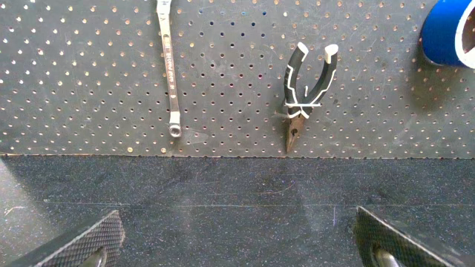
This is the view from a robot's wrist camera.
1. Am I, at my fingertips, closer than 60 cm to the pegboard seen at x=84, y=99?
yes
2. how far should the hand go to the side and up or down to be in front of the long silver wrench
9.5 cm to the left and 7.5 cm up in the end effector's frame.
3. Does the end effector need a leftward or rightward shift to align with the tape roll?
Right, that's it.
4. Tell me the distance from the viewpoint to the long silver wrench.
Approximately 27.0 cm.
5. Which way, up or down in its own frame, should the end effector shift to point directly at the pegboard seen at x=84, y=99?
In gripper coordinates, pointing straight at the pegboard seen at x=84, y=99 requires the gripper to move down.
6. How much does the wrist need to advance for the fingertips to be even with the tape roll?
Approximately 24.8 cm.
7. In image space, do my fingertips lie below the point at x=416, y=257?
No.
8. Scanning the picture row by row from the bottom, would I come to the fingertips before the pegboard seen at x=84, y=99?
Yes.
